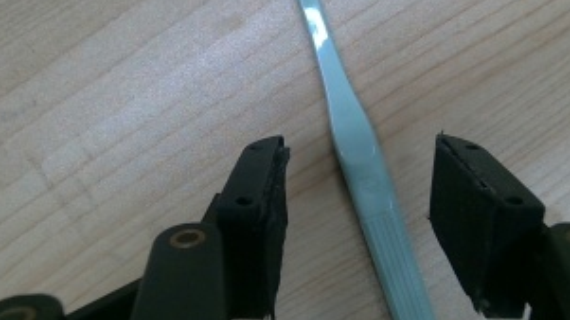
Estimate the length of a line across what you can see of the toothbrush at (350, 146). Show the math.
True size ≈ 1.2 cm
Endpoints: (336, 151), (375, 138)
Size in pixels = √((375 − 336)² + (151 − 138)²) = 41 px
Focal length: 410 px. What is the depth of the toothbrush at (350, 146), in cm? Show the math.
Depth = focal length × true size ÷ size in pixels = 410 × 1.2 ÷ 41 = 12.0 cm
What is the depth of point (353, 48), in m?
0.124
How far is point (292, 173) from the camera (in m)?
0.128
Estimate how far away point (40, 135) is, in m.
0.126
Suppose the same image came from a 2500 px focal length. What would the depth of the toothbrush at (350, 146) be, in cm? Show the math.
Depth = focal length × true size ÷ size in pixels = 2500 × 1.2 ÷ 41 = 73.2 cm
